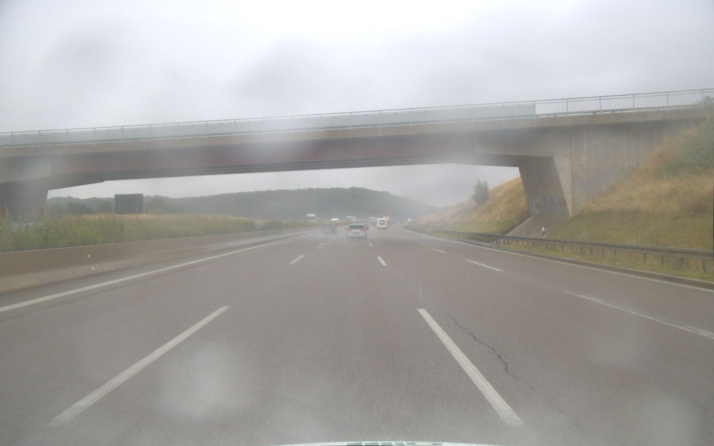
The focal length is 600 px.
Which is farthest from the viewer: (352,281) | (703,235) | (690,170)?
(690,170)

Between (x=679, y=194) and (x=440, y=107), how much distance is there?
60.2 ft

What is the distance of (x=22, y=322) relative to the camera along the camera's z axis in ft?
29.6

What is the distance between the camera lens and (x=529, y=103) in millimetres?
43425

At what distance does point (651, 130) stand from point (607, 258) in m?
21.7

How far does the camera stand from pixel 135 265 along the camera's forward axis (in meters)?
19.3

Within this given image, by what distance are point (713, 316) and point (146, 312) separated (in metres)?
9.59

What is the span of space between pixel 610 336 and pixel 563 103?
3781 centimetres

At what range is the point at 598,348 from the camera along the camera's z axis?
296 inches

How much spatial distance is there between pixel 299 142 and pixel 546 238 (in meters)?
20.6

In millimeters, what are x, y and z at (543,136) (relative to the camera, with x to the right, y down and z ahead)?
(13452, -5885, 44632)

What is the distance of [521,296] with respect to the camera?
12.7 m

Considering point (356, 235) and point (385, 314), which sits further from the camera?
point (356, 235)

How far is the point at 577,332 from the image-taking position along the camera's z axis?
8.55 metres

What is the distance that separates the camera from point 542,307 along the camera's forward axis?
442 inches

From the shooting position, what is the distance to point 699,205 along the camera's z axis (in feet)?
90.4

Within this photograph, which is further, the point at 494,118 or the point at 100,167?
the point at 100,167

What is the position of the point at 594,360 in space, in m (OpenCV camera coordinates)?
(2.62, 1.52, 6.79)

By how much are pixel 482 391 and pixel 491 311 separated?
5.32 meters

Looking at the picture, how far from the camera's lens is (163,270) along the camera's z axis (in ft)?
60.7

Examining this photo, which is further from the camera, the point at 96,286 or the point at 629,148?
the point at 629,148

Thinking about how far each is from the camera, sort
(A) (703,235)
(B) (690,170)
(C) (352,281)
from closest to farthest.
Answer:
(C) (352,281), (A) (703,235), (B) (690,170)

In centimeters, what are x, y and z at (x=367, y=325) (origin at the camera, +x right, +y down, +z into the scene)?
(7, 150, 896)
